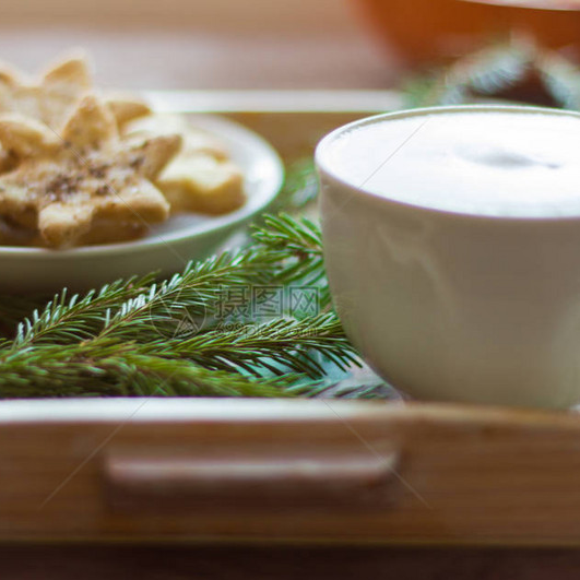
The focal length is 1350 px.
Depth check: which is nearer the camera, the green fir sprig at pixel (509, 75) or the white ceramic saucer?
the white ceramic saucer
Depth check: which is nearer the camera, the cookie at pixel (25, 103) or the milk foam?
the milk foam
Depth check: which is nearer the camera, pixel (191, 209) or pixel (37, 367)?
pixel (37, 367)
